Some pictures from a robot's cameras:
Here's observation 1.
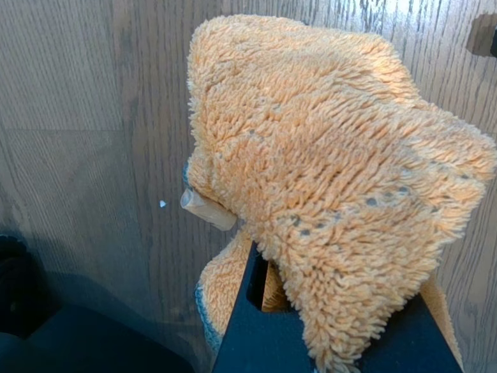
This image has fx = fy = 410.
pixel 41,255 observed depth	51.5 centimetres
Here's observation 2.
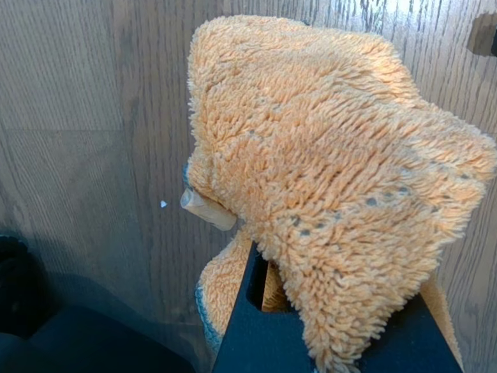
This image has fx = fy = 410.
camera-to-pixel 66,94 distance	43.0 centimetres
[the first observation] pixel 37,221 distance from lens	49.7 centimetres
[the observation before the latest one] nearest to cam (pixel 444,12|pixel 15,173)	Pixel 444,12
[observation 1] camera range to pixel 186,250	48.7 centimetres
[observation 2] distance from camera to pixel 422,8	35.2 centimetres
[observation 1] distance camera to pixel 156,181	45.6 centimetres
